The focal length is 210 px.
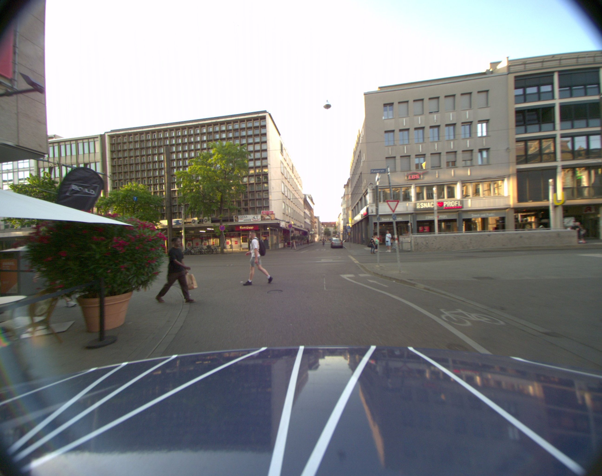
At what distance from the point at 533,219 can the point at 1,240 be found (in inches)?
1587

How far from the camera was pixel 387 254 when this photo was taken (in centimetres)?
1759

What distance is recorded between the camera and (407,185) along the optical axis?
25014mm

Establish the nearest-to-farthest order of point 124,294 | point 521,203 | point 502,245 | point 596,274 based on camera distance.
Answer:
point 124,294
point 596,274
point 502,245
point 521,203

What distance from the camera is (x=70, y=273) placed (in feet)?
10.3

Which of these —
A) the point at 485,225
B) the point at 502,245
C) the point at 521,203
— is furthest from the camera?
the point at 485,225

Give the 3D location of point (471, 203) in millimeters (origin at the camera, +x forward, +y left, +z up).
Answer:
(23876, -19099, 4092)

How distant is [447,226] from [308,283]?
104 ft

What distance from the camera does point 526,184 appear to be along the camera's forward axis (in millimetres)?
23111

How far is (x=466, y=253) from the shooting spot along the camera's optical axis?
52.9 ft

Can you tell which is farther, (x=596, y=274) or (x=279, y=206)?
(x=279, y=206)

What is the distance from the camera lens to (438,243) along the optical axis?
58.0 feet

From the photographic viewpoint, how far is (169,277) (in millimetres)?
5169

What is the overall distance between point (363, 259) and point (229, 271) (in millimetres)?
9011

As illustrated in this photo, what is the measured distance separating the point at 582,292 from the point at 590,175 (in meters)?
30.3

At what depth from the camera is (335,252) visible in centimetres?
2319

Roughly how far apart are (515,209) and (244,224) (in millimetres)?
32437

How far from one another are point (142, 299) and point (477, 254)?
64.2 feet

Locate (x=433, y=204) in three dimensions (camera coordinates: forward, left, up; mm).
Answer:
(24291, -15132, 4156)

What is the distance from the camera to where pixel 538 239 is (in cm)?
1662

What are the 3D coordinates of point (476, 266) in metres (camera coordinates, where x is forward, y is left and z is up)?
(9.09, -7.51, -1.14)

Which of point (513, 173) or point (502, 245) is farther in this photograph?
point (513, 173)

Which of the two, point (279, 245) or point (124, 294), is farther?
point (279, 245)
